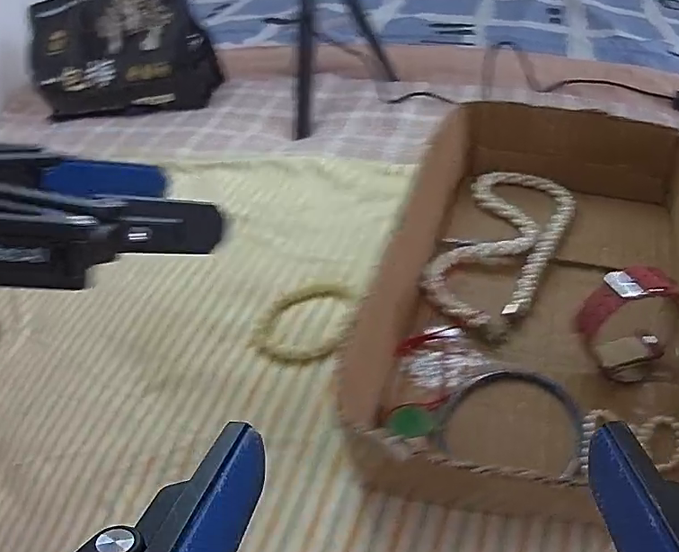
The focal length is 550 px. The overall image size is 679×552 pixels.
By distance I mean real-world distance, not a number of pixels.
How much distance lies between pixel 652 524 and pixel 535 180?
326mm

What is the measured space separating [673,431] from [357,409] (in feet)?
0.49

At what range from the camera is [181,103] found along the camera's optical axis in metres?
0.55

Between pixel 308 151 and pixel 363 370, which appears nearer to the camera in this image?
pixel 363 370

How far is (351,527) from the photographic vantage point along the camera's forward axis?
0.749ft

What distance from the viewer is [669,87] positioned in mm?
491

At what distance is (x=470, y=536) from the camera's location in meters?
0.22

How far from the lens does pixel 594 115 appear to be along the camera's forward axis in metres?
0.33

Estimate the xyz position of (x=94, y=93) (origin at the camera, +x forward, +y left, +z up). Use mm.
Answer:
(561, 283, 202)

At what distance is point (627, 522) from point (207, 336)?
0.891 ft

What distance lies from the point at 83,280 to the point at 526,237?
260 millimetres

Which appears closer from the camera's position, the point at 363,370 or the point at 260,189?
the point at 363,370

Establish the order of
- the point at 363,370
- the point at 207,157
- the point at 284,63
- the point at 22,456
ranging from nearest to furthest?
the point at 363,370
the point at 22,456
the point at 207,157
the point at 284,63

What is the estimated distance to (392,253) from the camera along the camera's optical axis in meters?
0.27

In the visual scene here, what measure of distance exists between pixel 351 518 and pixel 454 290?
0.14 metres

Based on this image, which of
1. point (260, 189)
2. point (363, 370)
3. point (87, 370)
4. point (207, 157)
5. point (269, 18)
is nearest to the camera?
point (363, 370)

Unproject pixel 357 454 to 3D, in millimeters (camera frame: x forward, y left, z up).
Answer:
(216, -6, -72)

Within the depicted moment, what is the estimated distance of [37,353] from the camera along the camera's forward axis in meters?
0.33

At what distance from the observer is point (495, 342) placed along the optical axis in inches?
11.18

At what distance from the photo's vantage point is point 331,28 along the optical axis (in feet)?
2.35

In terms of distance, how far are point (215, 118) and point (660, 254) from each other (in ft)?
1.38

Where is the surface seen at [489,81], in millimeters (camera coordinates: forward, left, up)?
(519, -147, 197)

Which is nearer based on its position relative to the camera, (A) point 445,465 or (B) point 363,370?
(A) point 445,465
